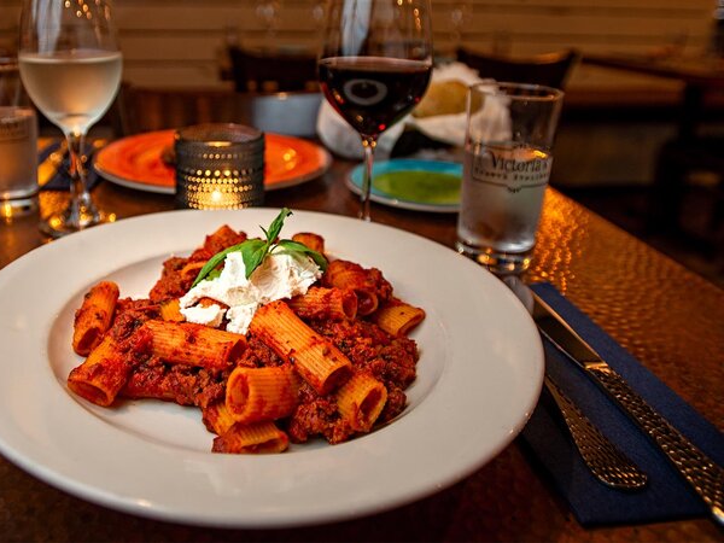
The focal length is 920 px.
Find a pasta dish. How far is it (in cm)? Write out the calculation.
Pixel: (255, 342)
Edges: (74, 334), (416, 349)
Size in the image = √((416 − 74)² + (349 − 334)²) = 342 px
Actual size ≈ 18.2 cm
Distance from the camera = focal length × actual size ÷ size in the image = 920 × 18.2 ÷ 342 = 49.0 cm
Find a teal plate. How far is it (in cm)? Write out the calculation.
Pixel: (413, 184)
Edges: (345, 179), (459, 188)
Size in the image = √((459 − 345)² + (188 − 179)²) = 114 px
Actual size ≈ 9.9 cm
Distance from the camera = focal length × actual size ÷ size in the image = 920 × 9.9 ÷ 114 = 79.9 cm
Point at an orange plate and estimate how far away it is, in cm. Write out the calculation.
Pixel: (159, 174)
Edges: (94, 162), (331, 162)
Size in the image = 331 − 94 = 237 px
Actual size ≈ 21.9 cm
Distance from the camera = focal length × actual size ÷ size in the image = 920 × 21.9 ÷ 237 = 85.0 cm
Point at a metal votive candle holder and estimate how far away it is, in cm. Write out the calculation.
Pixel: (219, 167)
Edges: (175, 168), (263, 164)
Size in the image = √((263 − 175)² + (168 − 164)²) = 88 px
Actual size ≈ 6.7 cm
Distance from the camera = focal length × actual size ÷ size in the image = 920 × 6.7 ÷ 88 = 70.0 cm
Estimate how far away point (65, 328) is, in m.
0.535
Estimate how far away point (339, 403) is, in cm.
45.8
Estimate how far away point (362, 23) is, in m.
0.648
